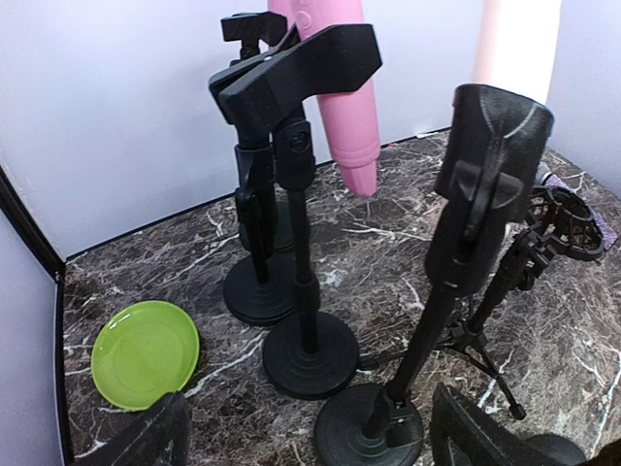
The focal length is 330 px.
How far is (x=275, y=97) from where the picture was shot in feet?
0.450

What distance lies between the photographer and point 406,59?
59.1cm

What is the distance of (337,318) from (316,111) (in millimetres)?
380

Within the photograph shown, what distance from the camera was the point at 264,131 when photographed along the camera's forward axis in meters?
0.141

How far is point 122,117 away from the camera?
1.427 feet

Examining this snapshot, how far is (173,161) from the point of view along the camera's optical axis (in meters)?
0.521

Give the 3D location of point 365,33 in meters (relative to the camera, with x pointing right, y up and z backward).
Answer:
(0.029, 0.092, -0.132)

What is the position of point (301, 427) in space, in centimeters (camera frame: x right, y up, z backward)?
(-0.1, -19.9, -30.4)

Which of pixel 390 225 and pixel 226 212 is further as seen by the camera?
pixel 226 212

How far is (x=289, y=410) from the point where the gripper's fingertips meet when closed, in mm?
263

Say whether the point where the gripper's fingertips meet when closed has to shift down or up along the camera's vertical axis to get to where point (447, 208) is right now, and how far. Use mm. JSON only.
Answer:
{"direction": "up", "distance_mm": 62}

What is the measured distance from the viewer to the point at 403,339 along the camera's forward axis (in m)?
0.370

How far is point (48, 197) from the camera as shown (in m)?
0.444

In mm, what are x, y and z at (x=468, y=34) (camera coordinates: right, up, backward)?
(382, 460, -607)

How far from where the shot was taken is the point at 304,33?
13.7 cm

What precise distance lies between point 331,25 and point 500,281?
0.232m

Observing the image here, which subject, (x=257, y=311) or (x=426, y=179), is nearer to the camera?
(x=257, y=311)

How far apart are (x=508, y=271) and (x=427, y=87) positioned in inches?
22.46

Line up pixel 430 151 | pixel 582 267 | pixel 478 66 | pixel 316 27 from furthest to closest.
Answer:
pixel 430 151 → pixel 582 267 → pixel 316 27 → pixel 478 66

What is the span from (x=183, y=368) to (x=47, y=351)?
242 mm

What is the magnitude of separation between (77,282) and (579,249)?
651 mm

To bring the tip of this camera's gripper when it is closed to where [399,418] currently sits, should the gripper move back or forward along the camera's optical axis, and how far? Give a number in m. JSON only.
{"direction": "forward", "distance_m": 0.086}

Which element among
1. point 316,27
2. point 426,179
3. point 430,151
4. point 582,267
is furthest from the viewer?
point 430,151

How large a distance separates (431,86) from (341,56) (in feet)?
2.113

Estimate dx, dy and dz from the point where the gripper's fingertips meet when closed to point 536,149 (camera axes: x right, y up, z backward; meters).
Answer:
(0.079, 0.083, -0.001)

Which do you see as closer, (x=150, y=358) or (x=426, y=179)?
(x=150, y=358)

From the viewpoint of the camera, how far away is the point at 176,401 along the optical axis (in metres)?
0.084
